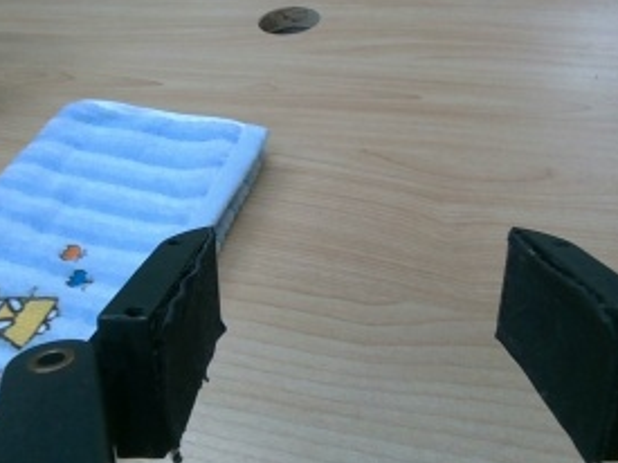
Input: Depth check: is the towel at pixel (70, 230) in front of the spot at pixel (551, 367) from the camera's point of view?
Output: No.
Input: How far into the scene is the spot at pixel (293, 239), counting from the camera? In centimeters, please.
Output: 22.8
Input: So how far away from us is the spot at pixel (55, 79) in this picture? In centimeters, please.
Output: 35.5
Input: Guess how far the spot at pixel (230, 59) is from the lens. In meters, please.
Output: 0.352
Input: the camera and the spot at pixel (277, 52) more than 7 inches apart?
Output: Yes.
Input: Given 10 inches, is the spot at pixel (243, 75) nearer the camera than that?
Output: No.
